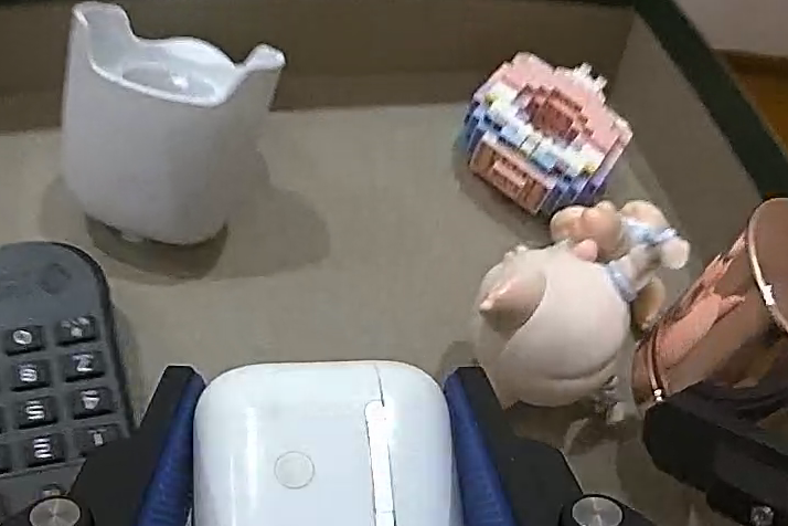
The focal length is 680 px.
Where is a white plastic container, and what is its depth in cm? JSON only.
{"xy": [164, 136], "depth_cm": 15.8}
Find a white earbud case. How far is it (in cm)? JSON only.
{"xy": [330, 490], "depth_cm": 9.5}
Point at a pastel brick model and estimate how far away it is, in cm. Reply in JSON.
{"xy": [545, 136], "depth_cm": 20.8}
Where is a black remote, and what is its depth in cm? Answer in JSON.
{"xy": [32, 368], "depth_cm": 14.0}
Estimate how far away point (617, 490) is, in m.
0.166
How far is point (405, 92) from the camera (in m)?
0.238
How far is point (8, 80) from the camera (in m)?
0.197
